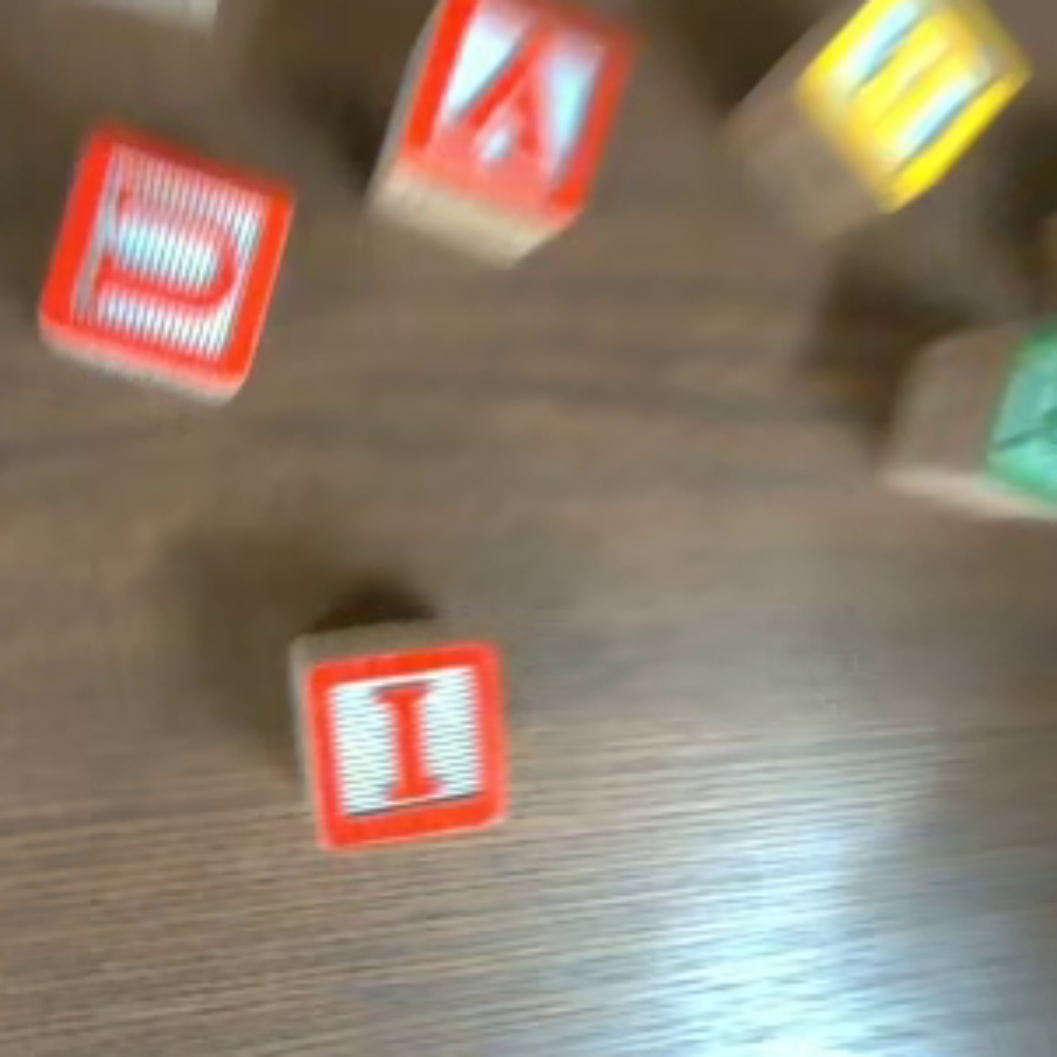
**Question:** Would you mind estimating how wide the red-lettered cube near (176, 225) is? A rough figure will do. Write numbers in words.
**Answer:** Three centimetres

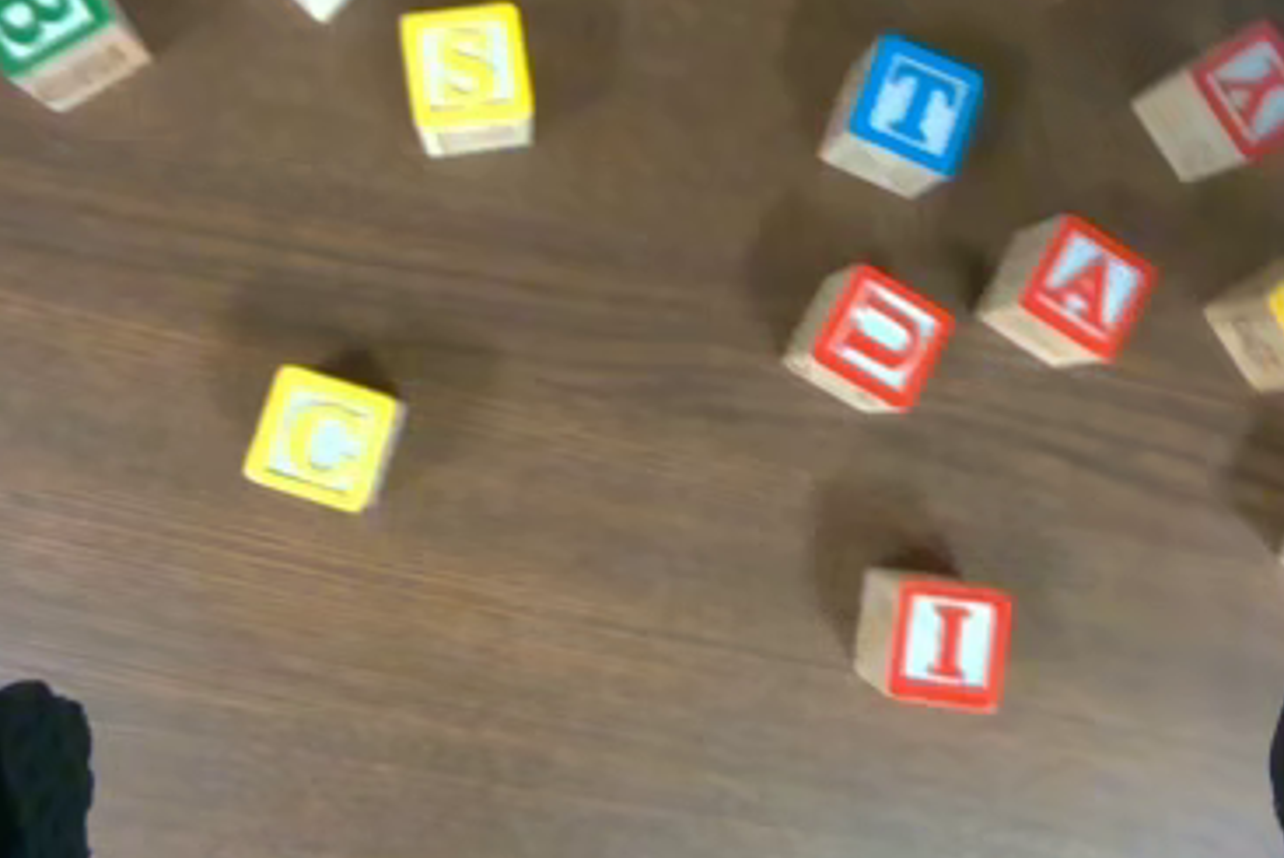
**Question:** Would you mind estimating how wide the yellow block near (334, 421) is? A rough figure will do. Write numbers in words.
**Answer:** Three centimetres

